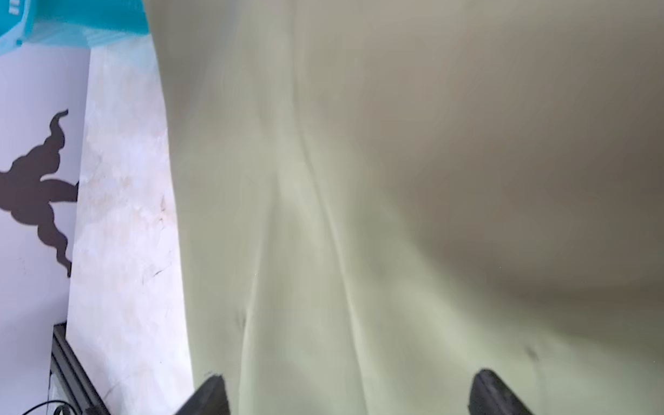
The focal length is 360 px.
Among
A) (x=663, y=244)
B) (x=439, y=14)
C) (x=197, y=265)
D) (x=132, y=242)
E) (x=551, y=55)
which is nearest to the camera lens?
(x=663, y=244)

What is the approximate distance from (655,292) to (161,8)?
42.1 cm

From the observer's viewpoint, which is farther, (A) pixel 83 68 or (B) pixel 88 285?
(A) pixel 83 68

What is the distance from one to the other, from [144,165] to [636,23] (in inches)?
16.97

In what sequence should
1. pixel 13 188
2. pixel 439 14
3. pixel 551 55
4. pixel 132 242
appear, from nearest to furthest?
pixel 551 55
pixel 439 14
pixel 132 242
pixel 13 188

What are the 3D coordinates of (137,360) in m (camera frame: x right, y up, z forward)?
(-0.207, -0.152, 0.409)

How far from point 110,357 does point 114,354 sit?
0.017 m

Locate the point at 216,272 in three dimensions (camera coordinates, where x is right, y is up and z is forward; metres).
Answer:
(-0.089, -0.046, 0.290)

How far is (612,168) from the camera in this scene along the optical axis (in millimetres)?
120

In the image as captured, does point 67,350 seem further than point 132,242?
Yes

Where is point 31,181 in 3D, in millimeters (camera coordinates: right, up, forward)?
(-463, 39, 590)

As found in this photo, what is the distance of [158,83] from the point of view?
0.395 m

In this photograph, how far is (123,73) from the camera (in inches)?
18.51

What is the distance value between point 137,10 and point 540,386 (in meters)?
0.432

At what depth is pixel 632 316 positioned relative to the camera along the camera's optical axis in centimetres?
11.7

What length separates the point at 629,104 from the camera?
0.117m

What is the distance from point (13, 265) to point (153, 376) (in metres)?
0.399

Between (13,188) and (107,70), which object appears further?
(13,188)

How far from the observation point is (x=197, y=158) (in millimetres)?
319

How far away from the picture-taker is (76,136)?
2.012 feet

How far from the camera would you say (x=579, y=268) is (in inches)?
5.04

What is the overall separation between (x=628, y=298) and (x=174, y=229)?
1.129 feet

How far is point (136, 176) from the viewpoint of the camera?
42.9 centimetres
